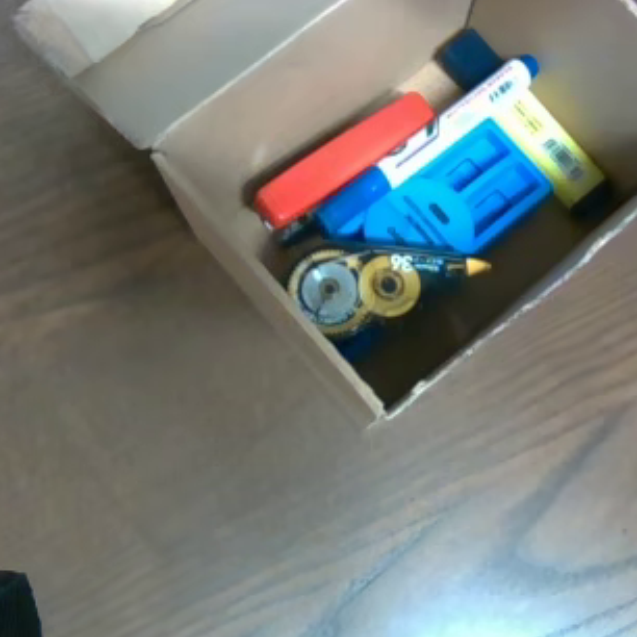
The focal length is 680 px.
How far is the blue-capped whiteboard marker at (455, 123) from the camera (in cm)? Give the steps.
Physical size ≈ 14.1 cm
Edge pixels: (320, 228), (536, 61)
Size in pixels = √((536 − 320)² + (228 − 61)²) = 273 px
Depth = focal length × physical size ÷ size in pixels = 680 × 14.1 ÷ 273 = 35.1 cm
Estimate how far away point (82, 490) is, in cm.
33.6
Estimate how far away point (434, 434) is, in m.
0.35
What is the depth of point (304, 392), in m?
0.35
